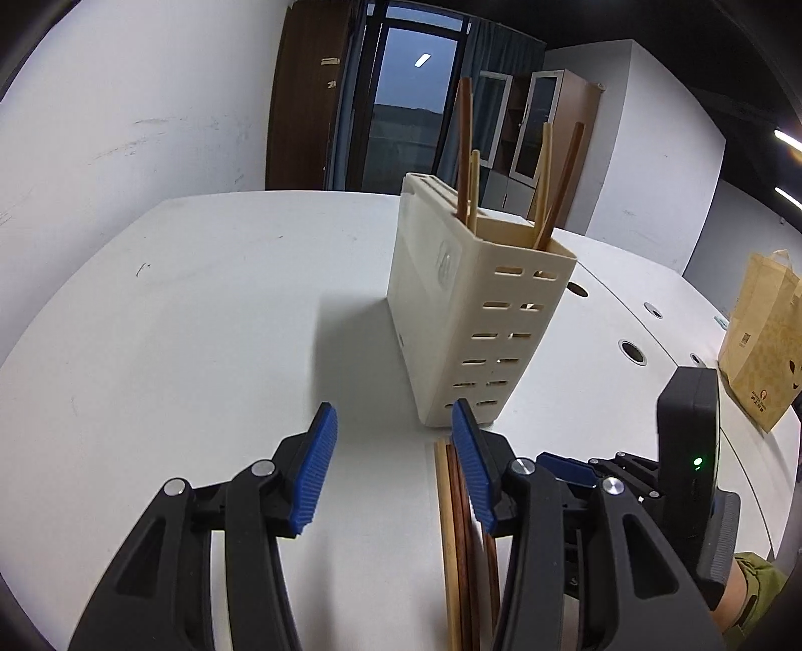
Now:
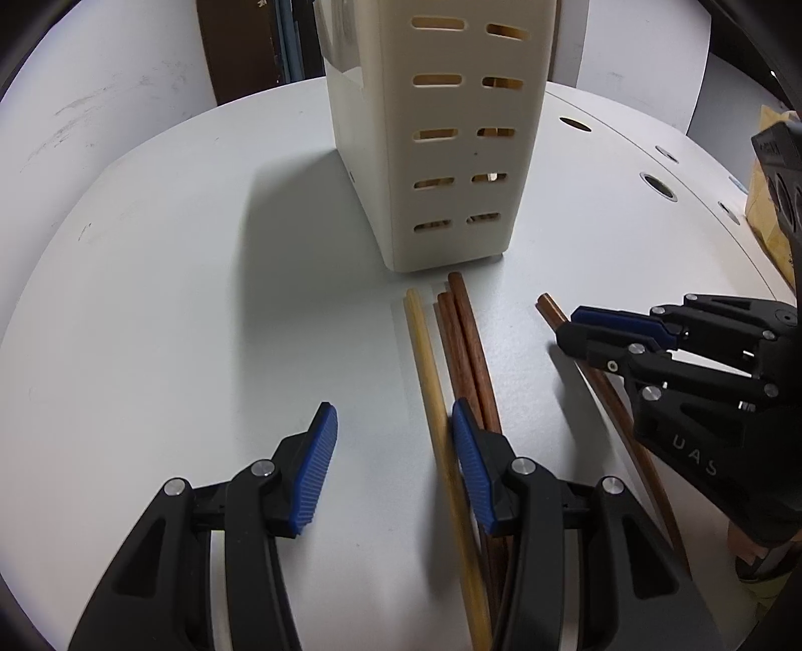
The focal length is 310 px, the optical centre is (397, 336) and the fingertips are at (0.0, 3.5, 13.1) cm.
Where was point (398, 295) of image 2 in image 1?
[427, 440]
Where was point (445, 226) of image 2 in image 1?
[471, 386]
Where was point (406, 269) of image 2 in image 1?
[431, 425]
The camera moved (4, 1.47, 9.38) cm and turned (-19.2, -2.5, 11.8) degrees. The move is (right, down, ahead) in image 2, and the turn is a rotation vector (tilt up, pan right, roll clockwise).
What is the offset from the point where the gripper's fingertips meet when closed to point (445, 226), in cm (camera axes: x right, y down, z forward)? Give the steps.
In image 1: (471, 386)
Lens distortion: too large to triangulate
Depth by eye ≈ 14.4 cm
Right of the camera ≈ 2.3 cm
Down from the camera ≈ -5.5 cm
Offset = (right, down, depth) - fingertips = (2.3, -5.5, 14.4) - (0.0, 3.5, 13.1) = (2.3, -9.0, 1.3) cm
Between the fingers? no
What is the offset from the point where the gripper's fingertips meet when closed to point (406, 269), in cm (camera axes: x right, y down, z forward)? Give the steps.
In image 1: (431, 425)
Lens distortion: small
Without the rotation = (431, 425) rotated by (19.2, 2.5, -11.8) degrees = (450, 310)
Shift in x = 450 - 406 = 44 px
Pixels from centre = 450 - 397 = 53 px
Depth = (focal length × move right - pixels from centre × move ahead) / shift = (310 × 4 - 53 × 9.38) / 44 = (1240 - 497.14) / 44 = 742.86 / 44 = 16.9 cm
Right of the camera = (x - centre x) × depth / focal length = (406 - 397) × 16.9 / 310 = 0.5 cm
Down from the camera = (y - centre y) × depth / focal length = (269 - 336) × 16.9 / 310 = -3.7 cm
Offset = (right, down, depth) - fingertips = (0.5, -3.7, 16.9) - (0.0, 3.5, 13.1) = (0.5, -7.2, 3.8) cm
Between the fingers? no
